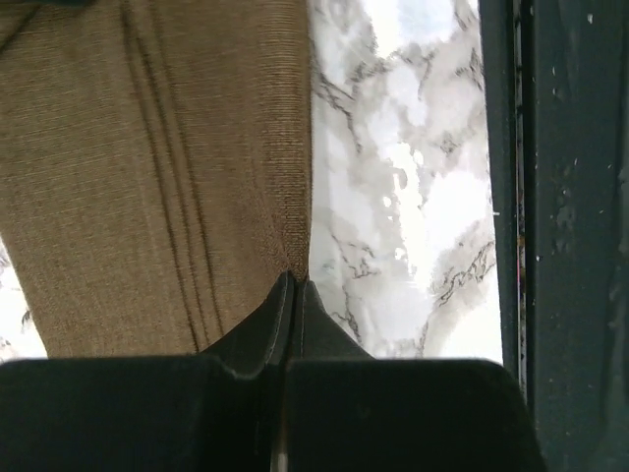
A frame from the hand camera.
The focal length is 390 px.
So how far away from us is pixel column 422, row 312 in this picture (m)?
Approximately 0.204 m
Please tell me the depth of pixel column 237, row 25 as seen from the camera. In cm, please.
Approximately 15.6 cm
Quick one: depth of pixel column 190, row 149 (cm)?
Approximately 17.1 cm
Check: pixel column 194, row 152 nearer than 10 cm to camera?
No
